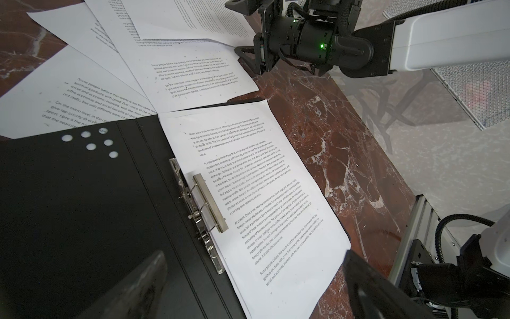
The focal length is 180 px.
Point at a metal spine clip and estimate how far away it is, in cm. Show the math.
Pixel: (210, 202)
Edge pixels: (190, 219), (216, 205)
Span in the image = sqrt((216 - 190)**2 + (219 - 205)**2) = 30 px
True span ~ 3.6 cm
Distance = focal length * true span / span in the image = 180 * 3.6 / 30 = 21.6 cm
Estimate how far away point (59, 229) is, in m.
0.153
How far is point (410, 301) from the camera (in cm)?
6.1
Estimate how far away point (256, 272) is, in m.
0.216
